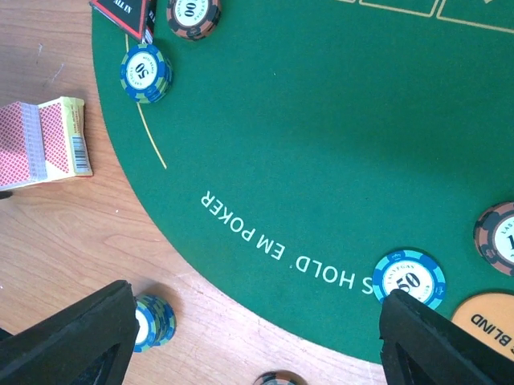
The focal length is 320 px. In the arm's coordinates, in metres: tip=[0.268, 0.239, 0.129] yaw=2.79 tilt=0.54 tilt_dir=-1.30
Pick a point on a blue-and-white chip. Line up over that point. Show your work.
Blue-and-white chip: at (409, 270)
Spot straight below the gripper: (320, 241)
Error right in the image ~ 0.053 m
Error up in the image ~ -0.015 m
Image right, in the arm's axes = (cos(yaw), sin(yaw)) = (cos(2.79), sin(2.79)) = (-0.939, 0.344)
Image up, in the arm's axes = (-sin(yaw), cos(yaw)) = (-0.344, -0.939)
Move = error right * image right + error up * image up = 0.053 * (-0.939, 0.344) + (-0.015) * (-0.344, -0.939) = (-0.045, 0.032) m
Goal = tip + move = (0.268, 0.239) + (-0.045, 0.032) = (0.223, 0.271) m
Distance to move = sqrt((-0.045)**2 + 0.032**2) = 0.055 m
Lined up already (within 0.02 m)? 0.055 >= 0.02, so no
